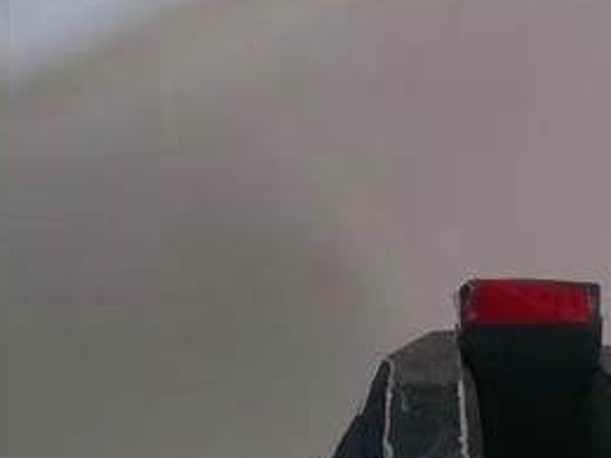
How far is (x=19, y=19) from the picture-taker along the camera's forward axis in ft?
0.490

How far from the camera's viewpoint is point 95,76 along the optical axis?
0.480 feet

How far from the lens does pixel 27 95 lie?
0.482 ft

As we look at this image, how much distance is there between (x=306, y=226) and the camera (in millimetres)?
132

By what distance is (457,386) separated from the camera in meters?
0.077

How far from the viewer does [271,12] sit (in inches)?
5.72

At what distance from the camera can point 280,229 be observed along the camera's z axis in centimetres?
13.3

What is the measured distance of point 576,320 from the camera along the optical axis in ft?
0.286

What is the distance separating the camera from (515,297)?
91 mm
